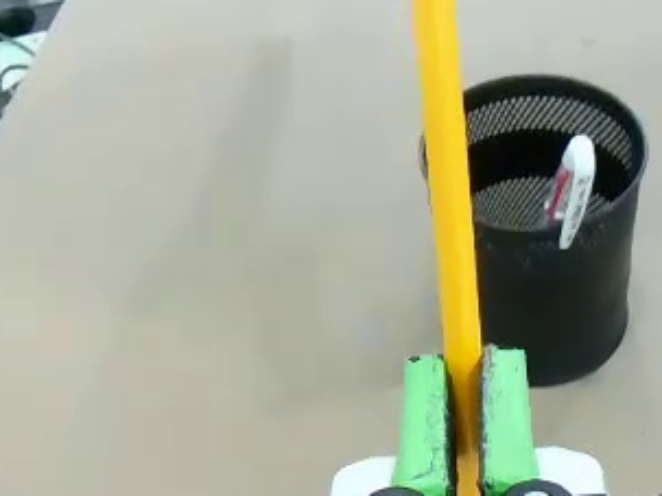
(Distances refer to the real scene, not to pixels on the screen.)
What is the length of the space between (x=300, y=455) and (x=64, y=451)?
0.365 ft

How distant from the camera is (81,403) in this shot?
1.159ft

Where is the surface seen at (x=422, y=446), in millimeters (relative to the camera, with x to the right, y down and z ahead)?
(13, 30, 117)

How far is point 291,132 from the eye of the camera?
1.475 ft

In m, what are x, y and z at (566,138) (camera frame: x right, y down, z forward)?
(0.094, -0.044, 0.304)

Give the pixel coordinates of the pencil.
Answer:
(438, 62)

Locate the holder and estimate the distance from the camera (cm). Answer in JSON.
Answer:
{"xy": [536, 258], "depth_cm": 25.4}

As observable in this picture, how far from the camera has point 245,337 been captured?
0.360 metres

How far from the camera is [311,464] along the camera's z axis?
12.23 inches

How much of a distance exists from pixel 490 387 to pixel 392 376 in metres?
0.205

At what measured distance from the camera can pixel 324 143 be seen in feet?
1.438

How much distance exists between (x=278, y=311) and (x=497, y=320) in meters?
0.114

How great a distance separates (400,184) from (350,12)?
0.176 metres

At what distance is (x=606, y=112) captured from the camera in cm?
28.0

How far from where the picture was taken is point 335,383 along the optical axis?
1.096ft

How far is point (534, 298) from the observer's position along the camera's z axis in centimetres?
27.2

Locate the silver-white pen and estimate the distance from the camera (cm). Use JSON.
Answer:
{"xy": [573, 189], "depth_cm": 21.4}

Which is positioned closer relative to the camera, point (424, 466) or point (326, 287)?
point (424, 466)

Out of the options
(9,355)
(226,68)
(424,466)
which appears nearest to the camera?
(424,466)

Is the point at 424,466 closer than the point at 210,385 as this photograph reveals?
Yes
